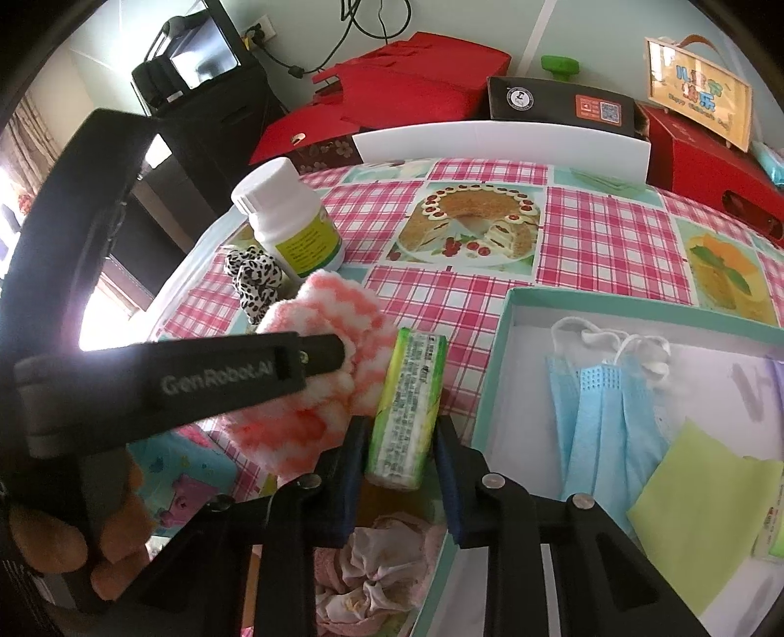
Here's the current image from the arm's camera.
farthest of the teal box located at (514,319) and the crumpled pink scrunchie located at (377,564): the teal box
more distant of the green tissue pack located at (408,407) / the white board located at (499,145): the white board
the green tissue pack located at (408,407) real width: 2.2 cm
